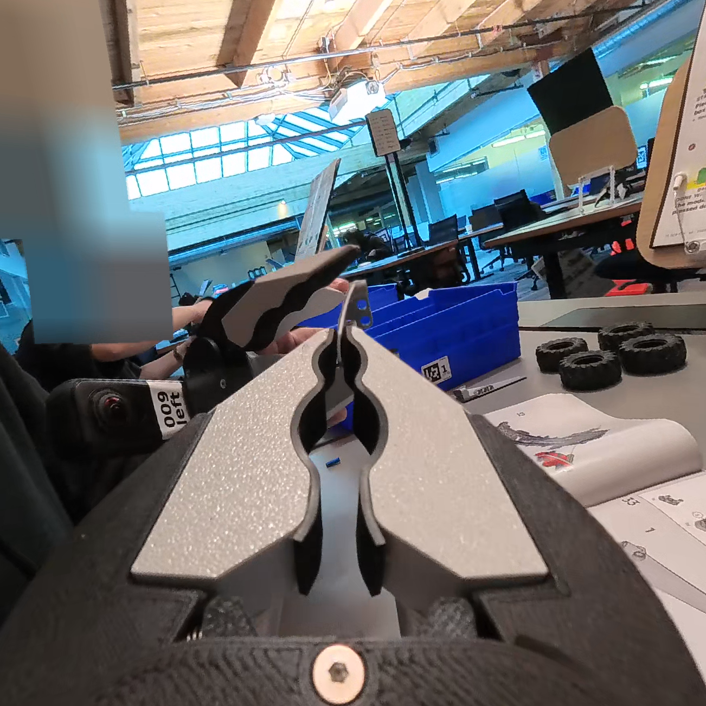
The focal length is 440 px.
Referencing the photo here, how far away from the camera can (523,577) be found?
0.063 metres

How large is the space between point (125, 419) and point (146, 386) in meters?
0.029

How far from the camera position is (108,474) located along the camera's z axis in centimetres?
30.2

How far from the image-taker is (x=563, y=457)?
0.301 m

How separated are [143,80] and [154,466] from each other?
518.4cm

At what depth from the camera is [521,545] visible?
67mm

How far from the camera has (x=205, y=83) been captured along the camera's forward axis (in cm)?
493.8

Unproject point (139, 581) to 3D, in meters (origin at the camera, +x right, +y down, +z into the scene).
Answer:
(-0.031, 0.033, 0.061)

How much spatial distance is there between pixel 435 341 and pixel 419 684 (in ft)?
1.660

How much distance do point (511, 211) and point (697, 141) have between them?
4539mm

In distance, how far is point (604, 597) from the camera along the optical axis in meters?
0.061

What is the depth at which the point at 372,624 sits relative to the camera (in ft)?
0.791

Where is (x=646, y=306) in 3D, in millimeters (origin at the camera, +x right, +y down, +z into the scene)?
(426, -63, 657)

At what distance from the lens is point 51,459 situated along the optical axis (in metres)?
0.351

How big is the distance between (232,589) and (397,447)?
39 mm

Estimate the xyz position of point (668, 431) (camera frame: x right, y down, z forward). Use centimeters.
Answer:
(20.7, 5.4, 29.3)

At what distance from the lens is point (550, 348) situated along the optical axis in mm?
540

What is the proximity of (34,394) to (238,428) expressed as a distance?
38.3 centimetres
